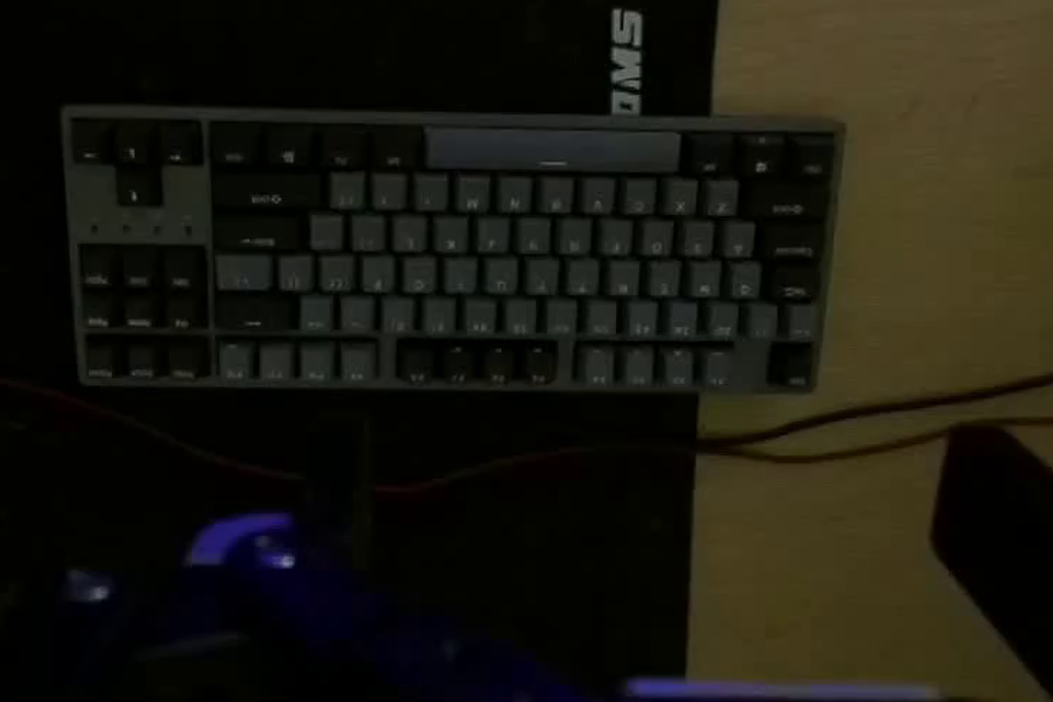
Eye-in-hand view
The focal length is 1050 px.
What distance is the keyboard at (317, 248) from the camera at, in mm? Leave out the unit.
490
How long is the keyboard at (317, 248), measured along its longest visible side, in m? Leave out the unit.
0.359
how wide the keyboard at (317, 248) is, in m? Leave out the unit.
0.130
